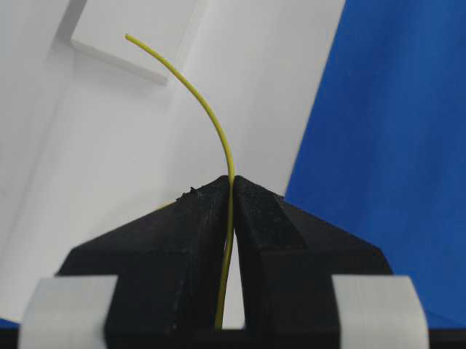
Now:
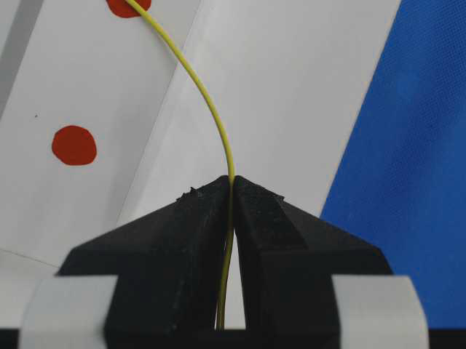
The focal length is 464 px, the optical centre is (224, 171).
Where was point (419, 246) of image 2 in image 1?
[398, 98]
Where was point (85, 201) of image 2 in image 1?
[160, 22]
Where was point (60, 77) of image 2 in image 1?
out of view
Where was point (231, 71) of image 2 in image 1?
out of view
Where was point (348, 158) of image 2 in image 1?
[339, 31]
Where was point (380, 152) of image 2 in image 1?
[362, 28]
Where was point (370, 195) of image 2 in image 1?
[358, 59]
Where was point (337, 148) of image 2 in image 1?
[331, 19]
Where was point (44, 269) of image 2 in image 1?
[123, 85]
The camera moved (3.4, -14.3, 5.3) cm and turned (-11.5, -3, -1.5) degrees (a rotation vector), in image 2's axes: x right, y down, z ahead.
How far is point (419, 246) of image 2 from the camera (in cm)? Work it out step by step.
Match in image 1: (398, 98)
Lens distortion: small
Without the rotation = (398, 98) rotated by (11.5, 3, 1.5) degrees = (440, 1)
Parallax in y = 1 - 246 = -245 px
Pixels from centre = 1 - 171 = -170 px
Depth = (focal length * move down - pixels from centre * move ahead) / parallax = (464 * (-14.3) - (-170) * 5.3) / (-245) = (-6635.2 - (-901)) / (-245) = -5734.2 / (-245) = 23.4 cm
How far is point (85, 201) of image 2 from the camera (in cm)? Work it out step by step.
Match in image 1: (160, 22)
Lens distortion: small
Without the rotation = (160, 22) rotated by (11.5, 3, 1.5) degrees = (185, -90)
Parallax in y = -90 - 201 = -291 px
Pixels from centre = -90 - 171 = -261 px
Depth = (focal length * move down - pixels from centre * move ahead) / parallax = (464 * (-14.3) - (-261) * 5.3) / (-291) = (-6635.2 - (-1383.3)) / (-291) = -5251.9 / (-291) = 18.0 cm
